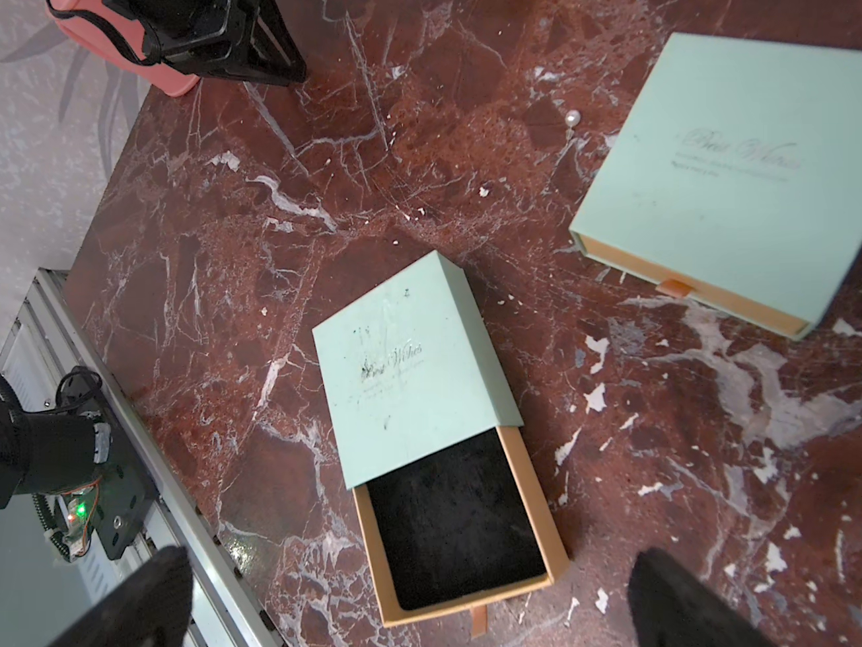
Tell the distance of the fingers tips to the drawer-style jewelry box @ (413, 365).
136 mm
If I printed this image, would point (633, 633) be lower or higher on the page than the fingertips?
lower
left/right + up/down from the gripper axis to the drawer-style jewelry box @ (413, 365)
right: 3 mm, down: 38 mm
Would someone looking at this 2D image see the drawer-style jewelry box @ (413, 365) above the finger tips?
yes
